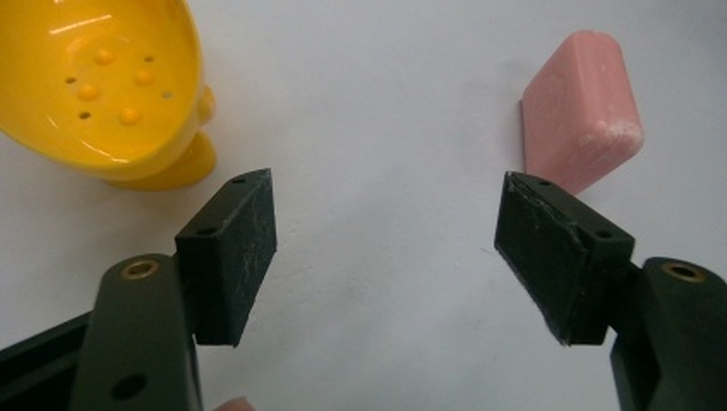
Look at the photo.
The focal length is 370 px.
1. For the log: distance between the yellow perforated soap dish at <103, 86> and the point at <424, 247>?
Approximately 15.7 cm.
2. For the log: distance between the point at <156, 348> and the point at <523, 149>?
Approximately 20.7 cm.
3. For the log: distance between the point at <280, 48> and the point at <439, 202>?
Approximately 13.0 cm.
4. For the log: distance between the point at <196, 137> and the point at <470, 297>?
Approximately 13.9 cm.
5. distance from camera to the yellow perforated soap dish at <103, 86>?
Approximately 15.7 cm.
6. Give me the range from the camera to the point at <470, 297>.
Approximately 16.7 cm.
